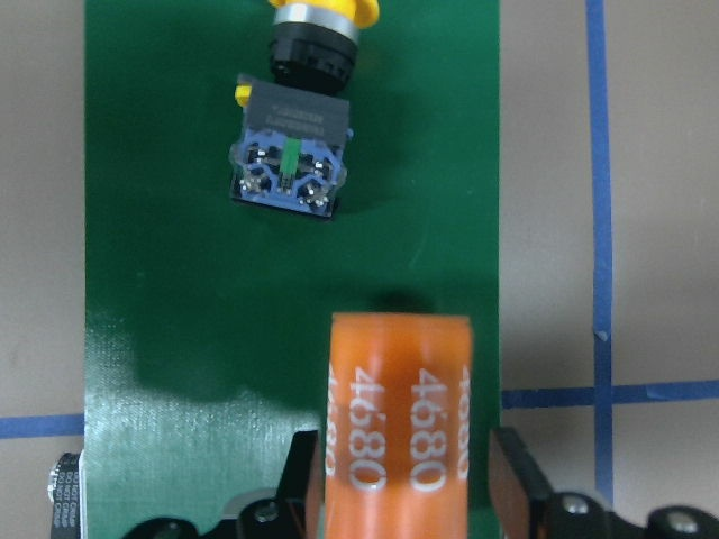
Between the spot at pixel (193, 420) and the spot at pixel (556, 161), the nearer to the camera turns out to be the spot at pixel (193, 420).
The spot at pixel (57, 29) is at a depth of 0.249 meters.
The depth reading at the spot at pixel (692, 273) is 0.280 meters.
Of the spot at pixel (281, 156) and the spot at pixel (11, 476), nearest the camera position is the spot at pixel (281, 156).
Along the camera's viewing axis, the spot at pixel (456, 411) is 0.152 meters out.
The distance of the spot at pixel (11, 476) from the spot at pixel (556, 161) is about 0.313 meters.
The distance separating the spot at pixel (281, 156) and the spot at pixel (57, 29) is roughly 0.166 meters.
